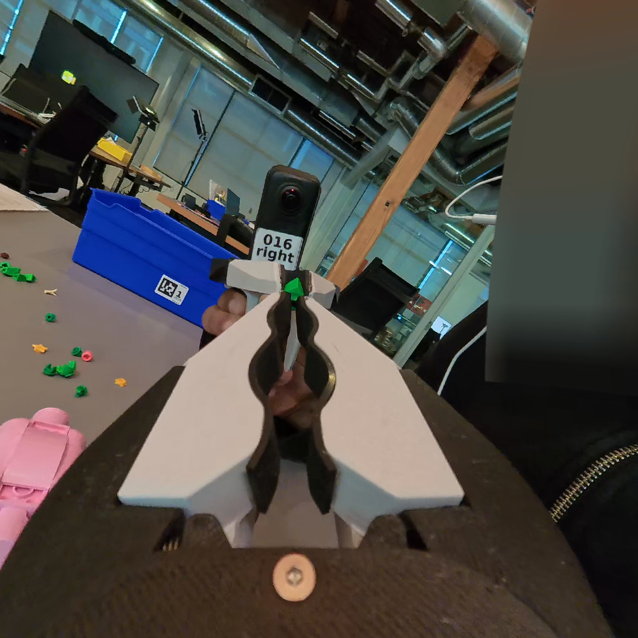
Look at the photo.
Measured from the camera, the spot at (493, 75) is 3.0 m away.
From where the picture was taken, the spot at (273, 14) is about 4.0 m away.
Of the spot at (464, 223) and the spot at (423, 172), the one sitting further away is the spot at (464, 223).
